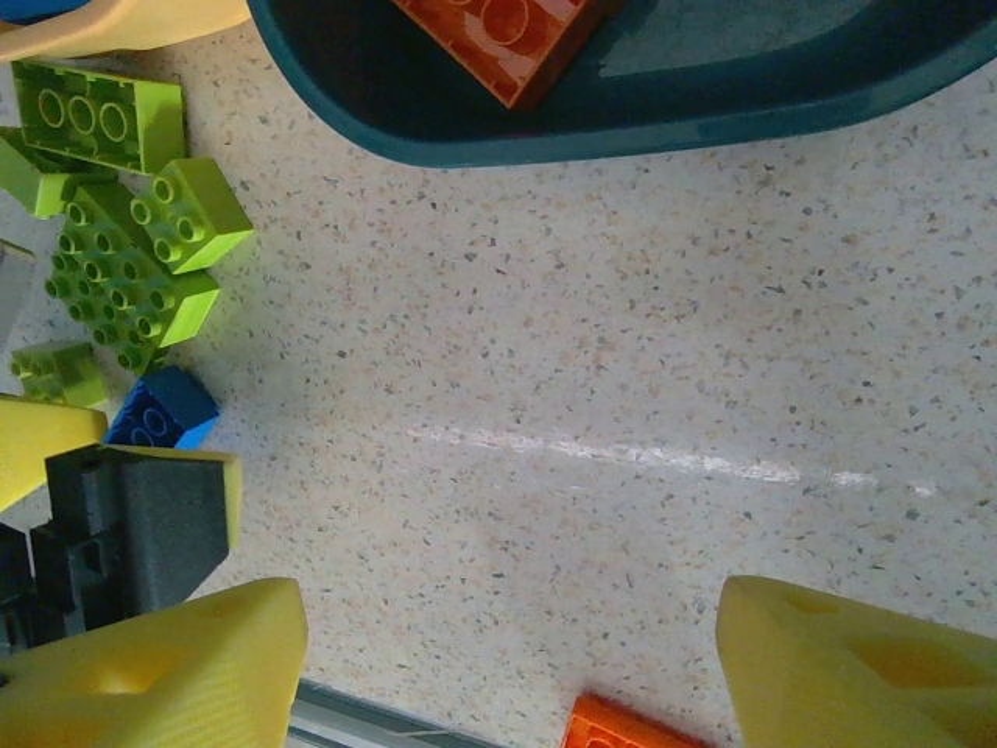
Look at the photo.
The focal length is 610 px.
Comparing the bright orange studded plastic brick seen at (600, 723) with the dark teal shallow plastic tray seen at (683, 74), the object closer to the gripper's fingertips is the dark teal shallow plastic tray.
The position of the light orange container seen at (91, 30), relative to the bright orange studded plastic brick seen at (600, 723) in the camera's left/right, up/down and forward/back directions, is 14.5 cm to the left, 22.7 cm up and 8.7 cm back.
